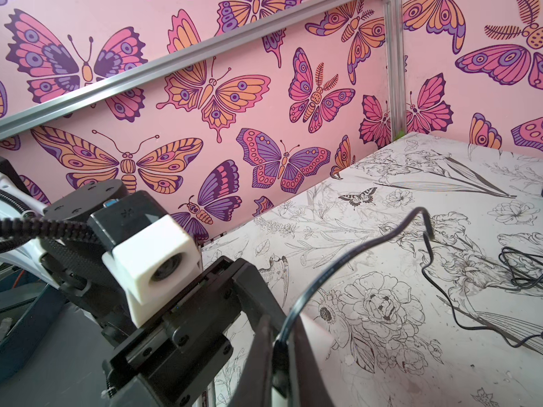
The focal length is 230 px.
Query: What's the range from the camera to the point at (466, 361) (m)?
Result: 0.254 m.
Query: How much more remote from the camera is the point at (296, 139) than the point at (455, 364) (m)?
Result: 0.405 m.
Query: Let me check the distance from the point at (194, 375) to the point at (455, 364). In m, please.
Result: 0.281 m.
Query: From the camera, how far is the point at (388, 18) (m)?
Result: 0.596 m.
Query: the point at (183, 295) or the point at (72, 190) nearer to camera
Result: The point at (183, 295).
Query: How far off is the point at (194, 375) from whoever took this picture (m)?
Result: 0.173 m.
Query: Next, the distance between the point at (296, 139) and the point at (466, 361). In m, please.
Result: 0.549 m.
